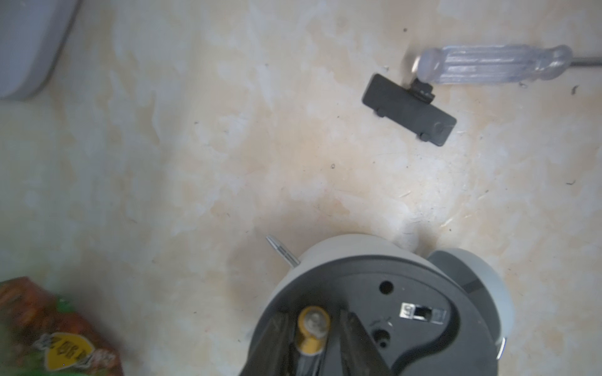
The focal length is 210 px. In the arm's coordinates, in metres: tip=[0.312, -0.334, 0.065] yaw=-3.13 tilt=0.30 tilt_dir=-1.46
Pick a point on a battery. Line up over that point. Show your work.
Battery: pixel (314, 324)
Where the gripper would land: (307, 317)
Offset right in the image ≈ 0.003 m
Offset up in the image ≈ 0.010 m (measured in the arm's xy plane; from this camera angle, the point appears below the landing spot)
Image right, in the arm's axes = (cos(yaw), sin(yaw)) = (cos(-3.13), sin(-3.13)) = (-1.000, -0.012)
Image up, in the arm's axes = (-sin(yaw), cos(yaw)) = (0.012, -1.000)
Move = offset right × image right + offset up × image up = 0.003 × (-1.000, -0.012) + 0.010 × (0.012, -1.000) = (-0.003, -0.010) m
Goal = tip + move = (0.312, -0.334) + (-0.003, -0.010) = (0.309, -0.344) m
Length of the move = √((-0.003)² + (-0.010)²) = 0.010 m
Lined up before the move (within 0.02 m)? 0.010 < 0.02, so yes
